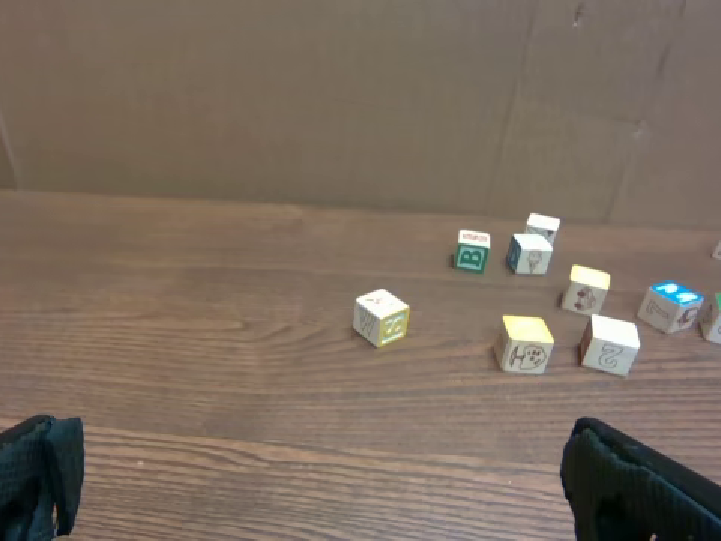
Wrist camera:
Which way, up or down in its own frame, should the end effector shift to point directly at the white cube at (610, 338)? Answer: down
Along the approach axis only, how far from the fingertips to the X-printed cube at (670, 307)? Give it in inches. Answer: 10.8 inches
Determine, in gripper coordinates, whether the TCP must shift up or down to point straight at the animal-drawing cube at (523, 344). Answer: down
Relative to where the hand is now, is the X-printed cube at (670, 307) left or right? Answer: right
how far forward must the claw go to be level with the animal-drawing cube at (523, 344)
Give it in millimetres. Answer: 220 millimetres
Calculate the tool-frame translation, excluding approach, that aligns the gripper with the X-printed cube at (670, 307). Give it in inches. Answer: right 11.9 inches, down 5.1 inches
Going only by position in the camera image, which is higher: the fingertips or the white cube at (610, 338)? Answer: the white cube at (610, 338)
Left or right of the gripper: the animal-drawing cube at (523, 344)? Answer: right
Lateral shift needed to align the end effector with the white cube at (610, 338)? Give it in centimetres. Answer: right 22.3 centimetres
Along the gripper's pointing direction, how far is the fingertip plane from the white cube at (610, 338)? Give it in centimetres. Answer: 22.4 centimetres
